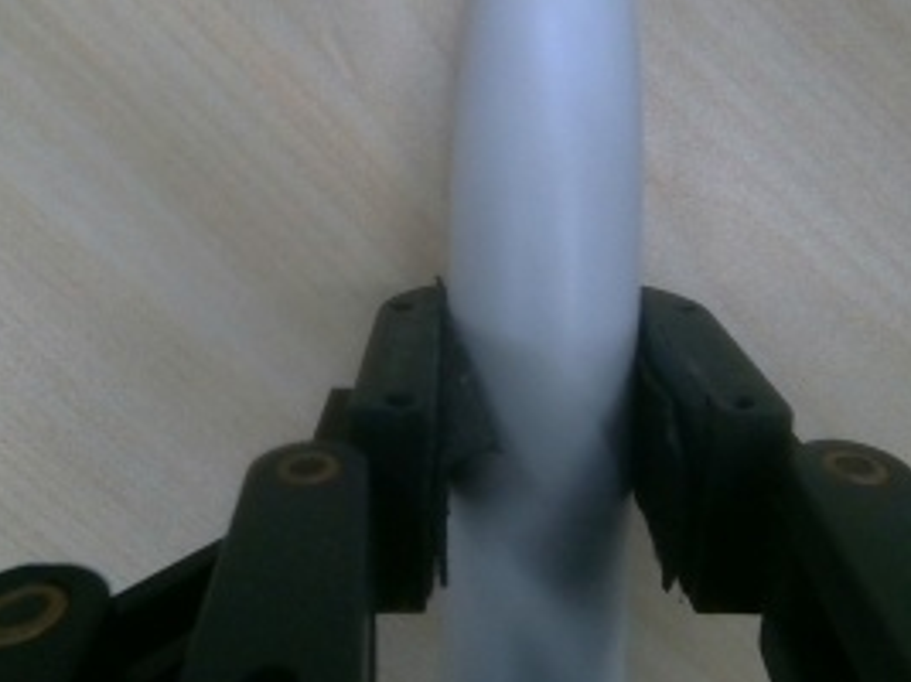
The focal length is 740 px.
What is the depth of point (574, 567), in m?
0.087
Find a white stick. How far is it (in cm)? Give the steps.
Pixel: (551, 134)
Edges: (451, 293), (635, 300)
Size in pixels = sqrt((635 - 451)**2 + (300 - 293)**2) = 184 px
Real size ~ 2.2 cm
Depth = focal length * real size / size in pixels = 740 * 2.2 / 184 = 8.8 cm
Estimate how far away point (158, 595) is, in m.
0.065
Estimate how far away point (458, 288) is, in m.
0.090
